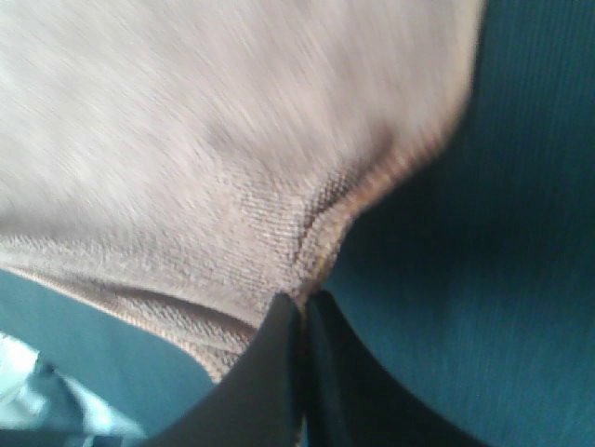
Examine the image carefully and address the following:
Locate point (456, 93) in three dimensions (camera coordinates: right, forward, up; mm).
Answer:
(40, 119, 29)

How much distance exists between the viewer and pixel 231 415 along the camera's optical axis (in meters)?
0.07

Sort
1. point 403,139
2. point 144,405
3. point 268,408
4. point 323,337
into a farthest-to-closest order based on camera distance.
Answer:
point 144,405 → point 403,139 → point 323,337 → point 268,408

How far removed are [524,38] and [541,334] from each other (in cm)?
7.9

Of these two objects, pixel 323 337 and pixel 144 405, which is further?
pixel 144 405

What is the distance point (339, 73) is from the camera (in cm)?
12.9

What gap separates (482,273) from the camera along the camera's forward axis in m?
0.13

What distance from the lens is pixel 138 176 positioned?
180 millimetres

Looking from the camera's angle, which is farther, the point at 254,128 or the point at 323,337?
the point at 254,128

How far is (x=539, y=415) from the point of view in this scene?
0.14 metres

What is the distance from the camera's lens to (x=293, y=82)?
0.14 meters

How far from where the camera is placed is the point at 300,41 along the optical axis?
0.432 feet

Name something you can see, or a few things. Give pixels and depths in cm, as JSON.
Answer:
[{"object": "towel", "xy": [186, 139], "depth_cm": 16.2}]

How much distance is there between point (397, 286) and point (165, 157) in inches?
3.69

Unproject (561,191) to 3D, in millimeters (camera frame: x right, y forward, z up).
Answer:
(65, 116, 4)

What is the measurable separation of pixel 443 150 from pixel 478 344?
6.2 cm

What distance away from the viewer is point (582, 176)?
11.2 centimetres

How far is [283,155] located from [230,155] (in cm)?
2.0
